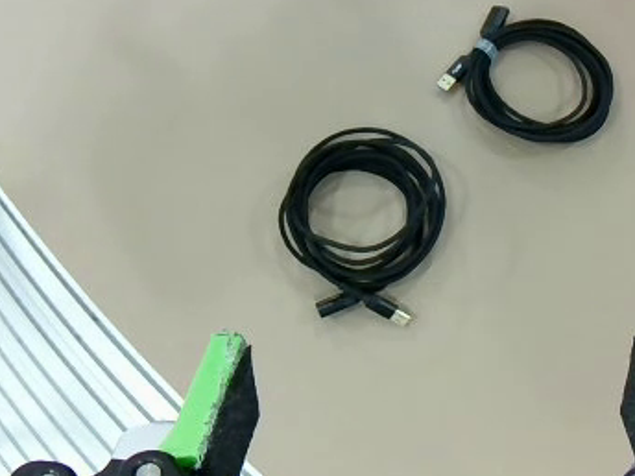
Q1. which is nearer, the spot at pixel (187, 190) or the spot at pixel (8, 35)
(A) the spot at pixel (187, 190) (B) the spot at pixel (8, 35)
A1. A

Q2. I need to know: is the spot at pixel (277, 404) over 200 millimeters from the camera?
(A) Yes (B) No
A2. A

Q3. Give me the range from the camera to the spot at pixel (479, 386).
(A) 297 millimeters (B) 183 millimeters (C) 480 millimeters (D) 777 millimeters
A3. C

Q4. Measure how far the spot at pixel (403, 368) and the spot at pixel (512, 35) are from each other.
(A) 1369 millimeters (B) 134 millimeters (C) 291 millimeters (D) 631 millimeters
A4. C

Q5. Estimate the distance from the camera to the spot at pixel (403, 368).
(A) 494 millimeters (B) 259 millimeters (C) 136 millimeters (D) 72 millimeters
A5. A

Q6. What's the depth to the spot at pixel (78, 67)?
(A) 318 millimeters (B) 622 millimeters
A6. B

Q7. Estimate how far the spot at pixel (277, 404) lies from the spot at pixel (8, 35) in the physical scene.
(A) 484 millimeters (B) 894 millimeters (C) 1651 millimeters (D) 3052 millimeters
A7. A

